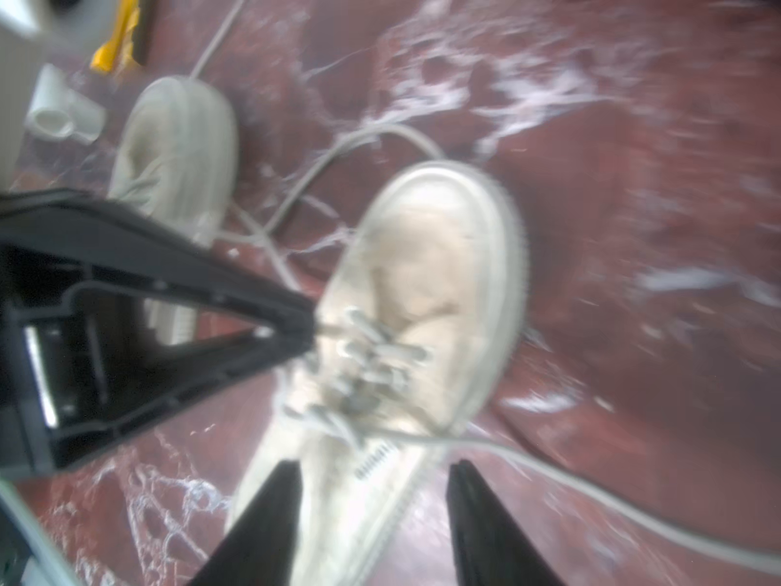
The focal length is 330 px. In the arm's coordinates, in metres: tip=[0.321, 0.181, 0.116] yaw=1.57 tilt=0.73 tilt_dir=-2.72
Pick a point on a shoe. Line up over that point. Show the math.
Shoe: pixel (421, 306)
Spot straight below the gripper: (419, 433)
Offset right in the image ≈ -0.001 m
Offset up in the image ≈ 0.057 m
Image right, in the arm's axes = (cos(yaw), sin(yaw)) = (cos(1.57), sin(1.57)) = (0.001, 1.000)
Image up, in the arm's axes = (-sin(yaw), cos(yaw)) = (-1.000, 0.001)
Move = offset right × image right + offset up × image up = -0.001 × (0.001, 1.000) + 0.057 × (-1.000, 0.001) = (-0.057, -0.001) m
Goal = tip + move = (0.321, 0.181) + (-0.057, -0.001) = (0.264, 0.180) m
Distance to move = √((-0.057)² + (-0.001)²) = 0.057 m
Lined up to begin with (within 0.02 m)? 0.057 ≥ 0.02, so no
